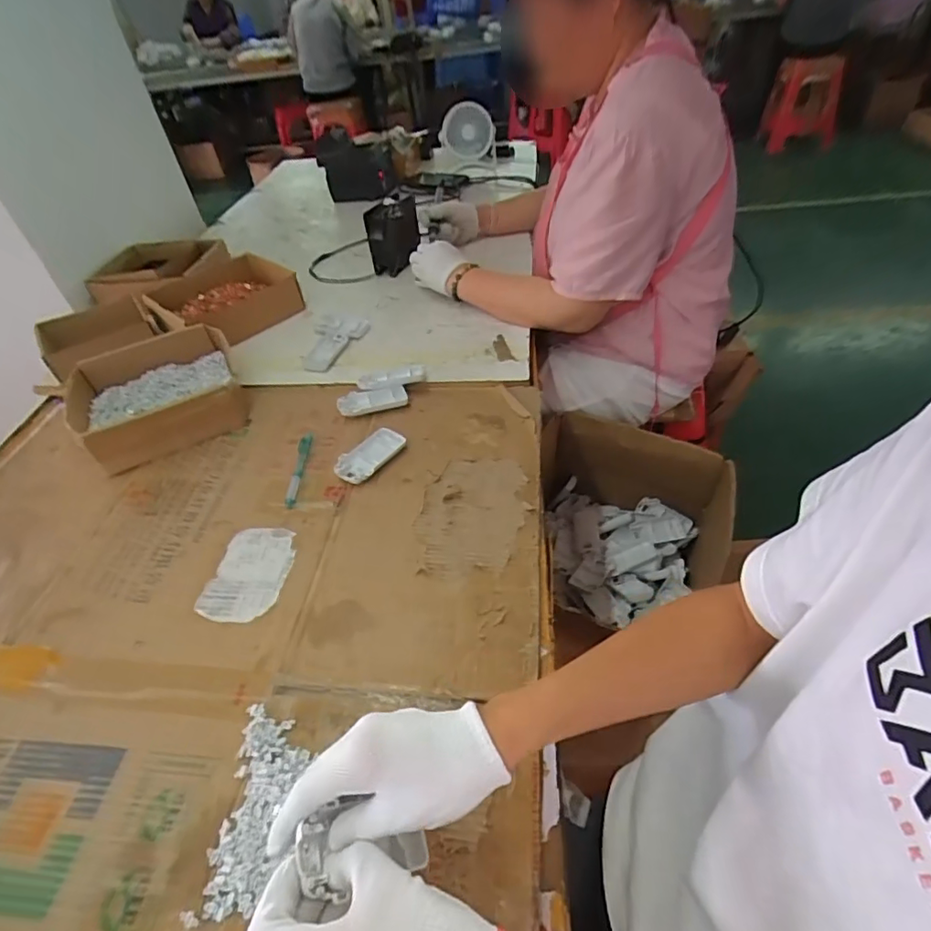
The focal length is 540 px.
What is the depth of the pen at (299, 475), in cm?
69.4
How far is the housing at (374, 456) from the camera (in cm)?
69.3
